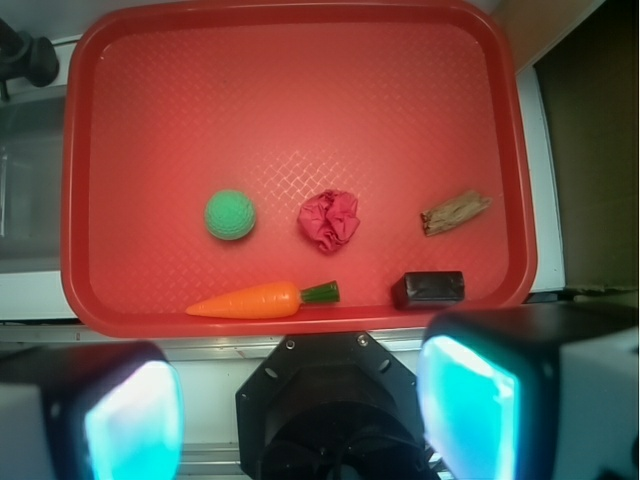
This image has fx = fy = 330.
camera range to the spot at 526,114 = 29.4 cm
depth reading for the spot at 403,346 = 27.3 cm
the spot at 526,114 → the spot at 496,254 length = 13.7 cm
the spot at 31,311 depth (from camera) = 27.6 cm
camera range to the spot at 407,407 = 25.3 cm
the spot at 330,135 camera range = 28.8 cm
